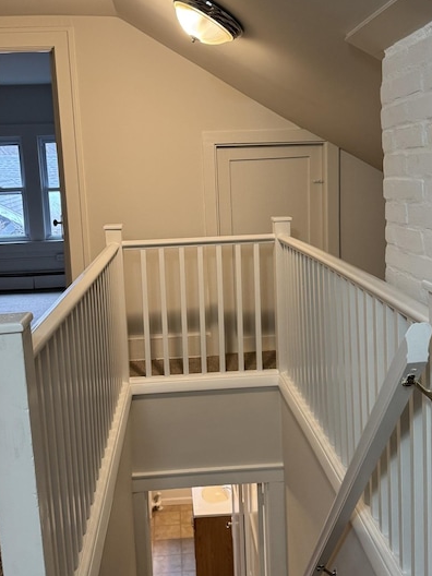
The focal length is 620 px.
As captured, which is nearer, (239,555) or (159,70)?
(159,70)

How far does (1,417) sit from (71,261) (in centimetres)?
298

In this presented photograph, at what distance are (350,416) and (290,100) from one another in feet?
6.51

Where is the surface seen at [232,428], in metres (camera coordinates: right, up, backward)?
(0.10, -0.82, -3.73)

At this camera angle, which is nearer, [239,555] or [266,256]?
[266,256]

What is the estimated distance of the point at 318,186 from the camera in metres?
4.29

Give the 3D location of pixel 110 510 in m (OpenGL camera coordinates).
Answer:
(-0.40, -0.83, -2.41)

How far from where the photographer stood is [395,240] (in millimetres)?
2107

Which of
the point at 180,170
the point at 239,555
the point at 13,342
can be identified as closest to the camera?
the point at 13,342

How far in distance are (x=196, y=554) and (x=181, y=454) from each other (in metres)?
3.47

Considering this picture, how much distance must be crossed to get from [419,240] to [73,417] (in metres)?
1.19

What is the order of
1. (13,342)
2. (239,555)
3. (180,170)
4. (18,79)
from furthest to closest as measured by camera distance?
(18,79)
(239,555)
(180,170)
(13,342)

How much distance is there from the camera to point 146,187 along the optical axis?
411 centimetres

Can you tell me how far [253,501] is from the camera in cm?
473

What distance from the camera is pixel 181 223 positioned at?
4181 mm

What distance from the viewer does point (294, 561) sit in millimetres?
3729

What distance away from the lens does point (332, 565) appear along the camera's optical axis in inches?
98.8

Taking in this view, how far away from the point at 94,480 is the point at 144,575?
1986 mm

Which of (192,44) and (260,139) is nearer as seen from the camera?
(192,44)

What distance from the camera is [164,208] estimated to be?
4150 mm

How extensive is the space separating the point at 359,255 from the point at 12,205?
519 cm

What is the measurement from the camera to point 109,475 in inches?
96.0

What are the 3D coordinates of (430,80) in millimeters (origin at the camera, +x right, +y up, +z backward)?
(609, 591, -1749)
